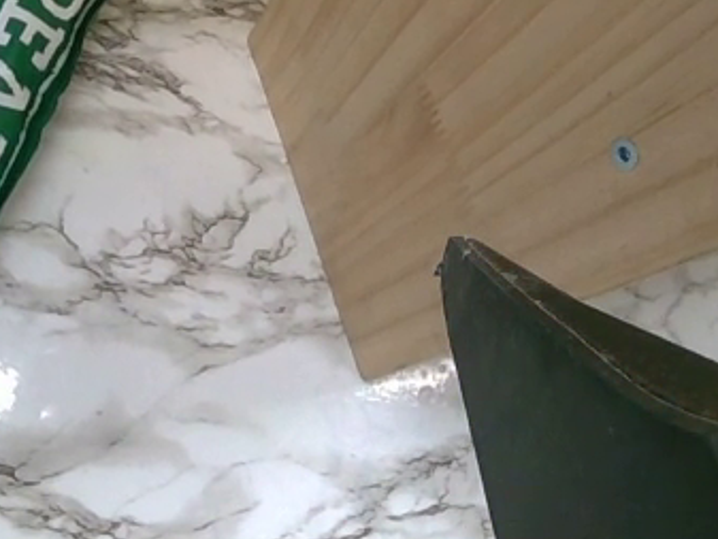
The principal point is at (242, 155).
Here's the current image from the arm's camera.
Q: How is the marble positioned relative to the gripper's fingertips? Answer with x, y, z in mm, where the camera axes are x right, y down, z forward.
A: (-22, 124, 222)
